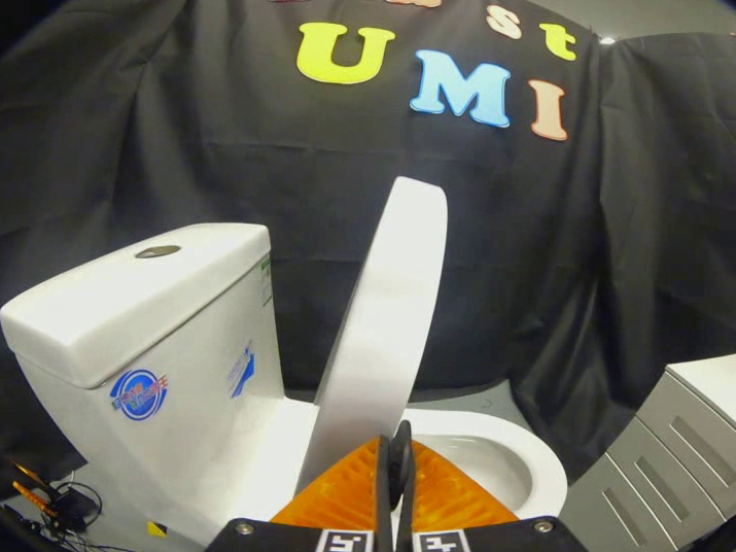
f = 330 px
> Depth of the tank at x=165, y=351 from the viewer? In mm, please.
231
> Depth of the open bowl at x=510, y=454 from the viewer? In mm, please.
441
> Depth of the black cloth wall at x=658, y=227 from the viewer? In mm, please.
773
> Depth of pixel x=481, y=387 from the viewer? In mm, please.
1314
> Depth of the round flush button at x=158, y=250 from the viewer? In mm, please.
330
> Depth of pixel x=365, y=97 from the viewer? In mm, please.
921
